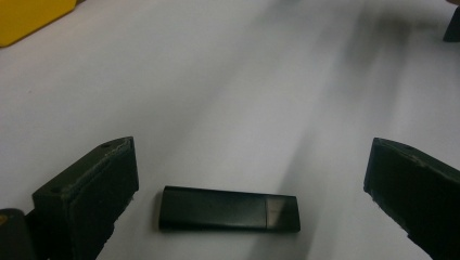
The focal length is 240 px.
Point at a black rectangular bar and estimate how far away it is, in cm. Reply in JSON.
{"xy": [196, 208], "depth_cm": 9.8}
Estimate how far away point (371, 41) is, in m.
0.199
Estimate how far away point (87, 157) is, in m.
0.070
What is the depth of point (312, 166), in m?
0.127
